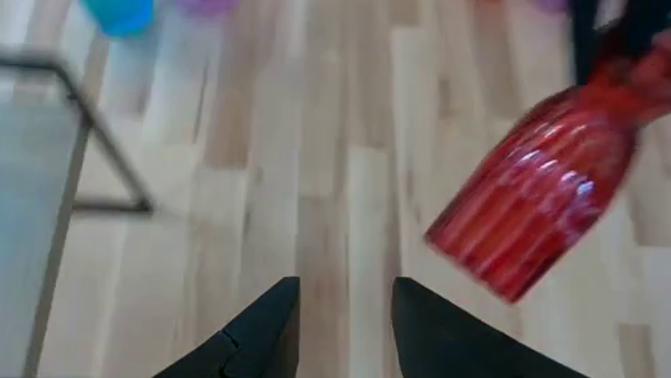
What move in the plane perpendicular to the gripper's axis makes the tool tip face the blue vase at (132, 5) head-on in m? Positive means left and down.
0.169, -0.105
offset fingertips→the red vase at (530, 202), gripper frame, all three axes
I need it in m. Positive means left and down and forward.
-0.072, -0.007, 0.058
Compute the distance along the gripper's forward axis from the finger tips to the blue vase at (132, 5). I need it in m.
0.315
